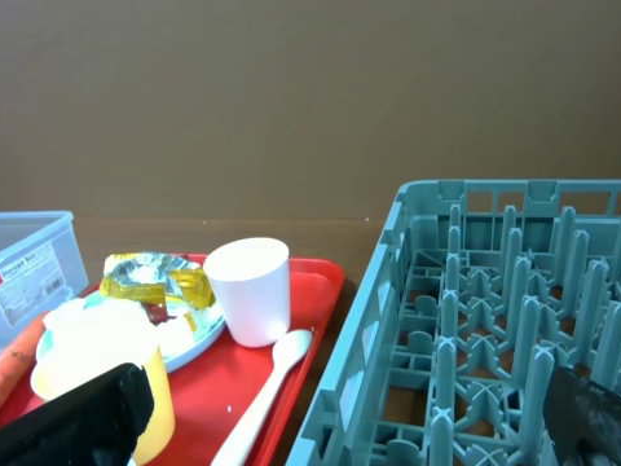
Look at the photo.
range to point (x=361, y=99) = 57.1 centimetres
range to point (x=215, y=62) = 60.7 centimetres
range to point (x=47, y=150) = 75.9 centimetres
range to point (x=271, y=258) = 38.5 centimetres
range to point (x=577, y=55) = 47.7 centimetres
